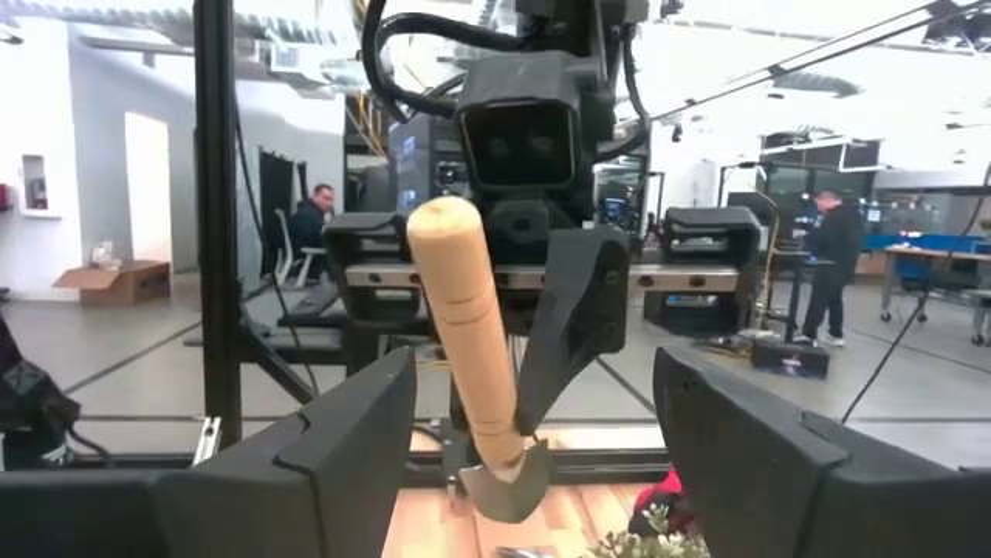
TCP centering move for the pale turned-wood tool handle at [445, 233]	2.0 centimeters left, 2.8 centimeters up
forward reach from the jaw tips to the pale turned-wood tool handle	0.7 centimeters
